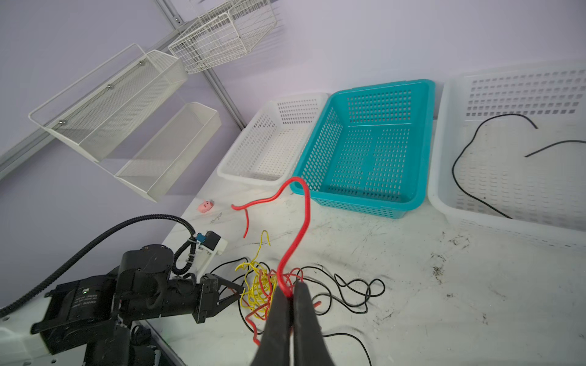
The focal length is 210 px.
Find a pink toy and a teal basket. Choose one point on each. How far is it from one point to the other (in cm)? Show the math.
Pink toy: at (206, 206), depth ≈ 68.7 cm
Teal basket: at (363, 164), depth ≈ 54.7 cm
Difference in the image plane ≈ 48.9 cm
Depth difference = 68.7 - 54.7 = 14.0 cm
Straight-line distance = sqrt(difference in the image plane^2 + depth difference^2) = sqrt(48.9^2 + 14.0^2) = 50.9 cm
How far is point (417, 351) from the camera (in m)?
0.306
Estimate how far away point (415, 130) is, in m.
0.538
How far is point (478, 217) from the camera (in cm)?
28.5
